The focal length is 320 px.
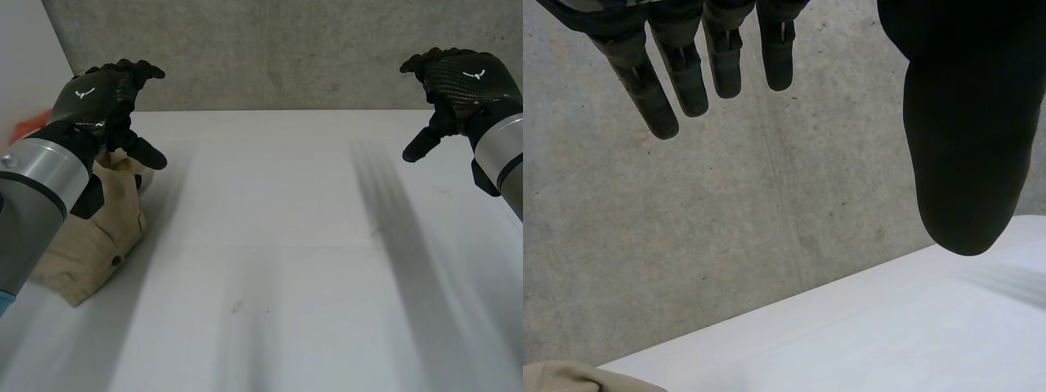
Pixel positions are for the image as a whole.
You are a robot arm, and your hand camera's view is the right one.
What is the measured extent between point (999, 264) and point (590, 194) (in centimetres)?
78.9

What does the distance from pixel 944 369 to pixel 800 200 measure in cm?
42.3

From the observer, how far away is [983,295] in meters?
0.52

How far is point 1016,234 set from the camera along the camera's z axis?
2.446 feet

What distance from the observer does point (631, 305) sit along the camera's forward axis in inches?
24.61

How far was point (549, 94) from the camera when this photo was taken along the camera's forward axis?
22.62 inches

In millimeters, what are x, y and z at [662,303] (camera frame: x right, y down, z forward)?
(-247, 211, 641)

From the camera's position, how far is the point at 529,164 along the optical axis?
1.872 feet

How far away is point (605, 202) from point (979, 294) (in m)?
0.68

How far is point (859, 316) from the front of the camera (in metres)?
0.55

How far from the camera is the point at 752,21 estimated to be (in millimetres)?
674

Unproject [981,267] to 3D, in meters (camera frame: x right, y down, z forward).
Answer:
(0.380, 0.134, 0.618)

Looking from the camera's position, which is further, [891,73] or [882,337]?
[891,73]

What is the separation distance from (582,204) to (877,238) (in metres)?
0.64

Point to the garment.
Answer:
[572,378]

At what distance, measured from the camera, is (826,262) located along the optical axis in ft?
2.42

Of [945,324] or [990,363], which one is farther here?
[945,324]

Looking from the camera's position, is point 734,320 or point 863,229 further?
point 863,229
